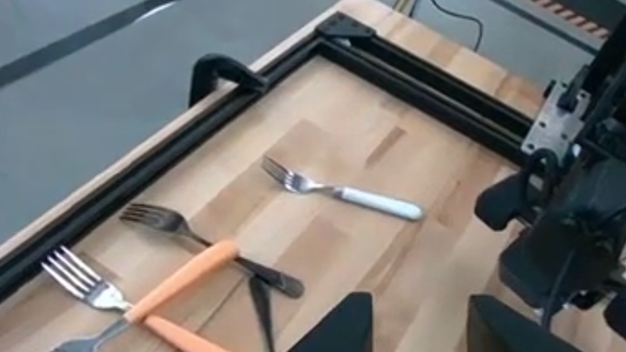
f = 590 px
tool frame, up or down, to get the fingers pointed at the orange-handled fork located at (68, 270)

down

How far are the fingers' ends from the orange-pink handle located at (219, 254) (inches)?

roughly 16.4 in

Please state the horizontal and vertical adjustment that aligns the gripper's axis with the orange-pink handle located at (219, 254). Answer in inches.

5.4 in left, then 5.8 in down

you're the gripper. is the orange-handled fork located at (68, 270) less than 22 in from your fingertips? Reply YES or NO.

YES

